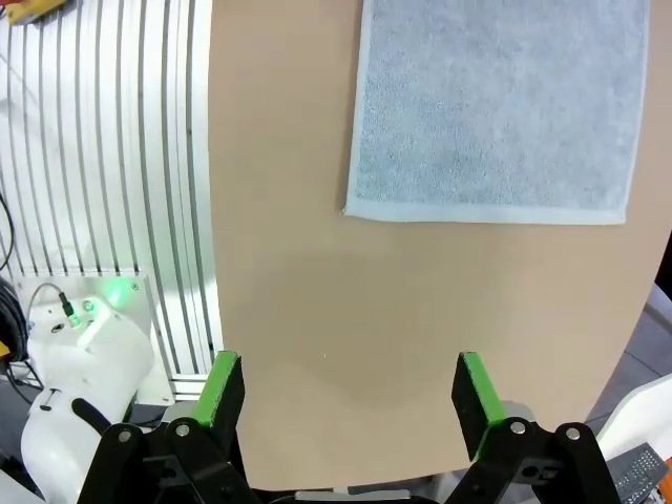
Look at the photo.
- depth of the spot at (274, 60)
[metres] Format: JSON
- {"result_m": 0.260}
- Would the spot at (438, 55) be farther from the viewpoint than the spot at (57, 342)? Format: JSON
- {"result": false}
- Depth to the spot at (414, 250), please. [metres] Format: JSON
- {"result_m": 0.348}
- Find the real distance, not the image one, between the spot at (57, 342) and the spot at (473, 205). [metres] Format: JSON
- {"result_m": 0.525}
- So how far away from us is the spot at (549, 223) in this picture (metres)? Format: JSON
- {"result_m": 0.356}
